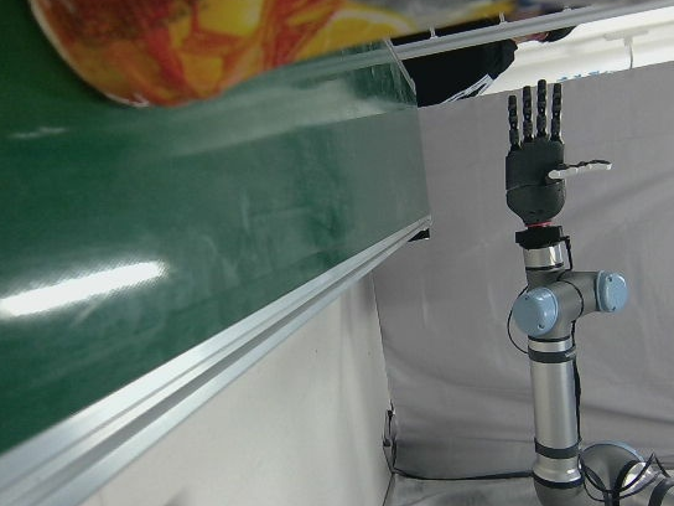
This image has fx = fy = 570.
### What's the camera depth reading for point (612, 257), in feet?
The depth is 4.6 feet.

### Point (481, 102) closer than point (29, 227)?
No

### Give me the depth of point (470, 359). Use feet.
The depth is 5.0 feet.

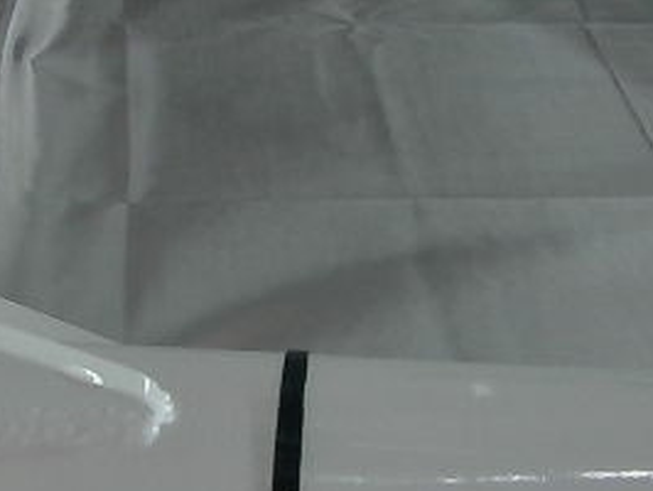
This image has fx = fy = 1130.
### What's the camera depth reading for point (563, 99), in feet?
The depth is 2.8 feet.

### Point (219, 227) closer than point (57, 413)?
No

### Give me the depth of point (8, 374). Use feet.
The depth is 1.0 feet.

